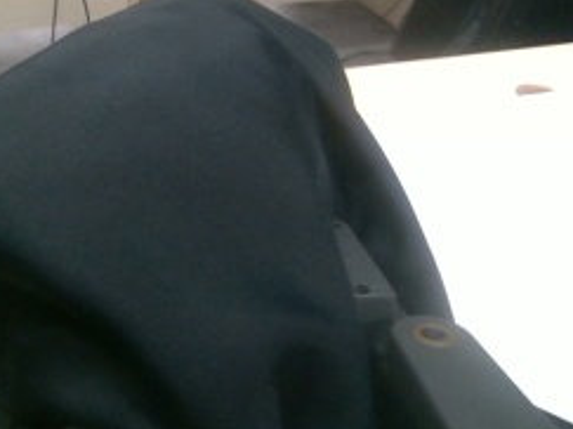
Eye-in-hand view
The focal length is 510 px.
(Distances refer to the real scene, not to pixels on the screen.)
Determine the distance from point (114, 119) to point (409, 366). A rough figure will do.
=> approx. 5 cm
Find the black cloth and give the pixel. Don't guess: give 'missing' if it isn't shown.
=> (156, 199)
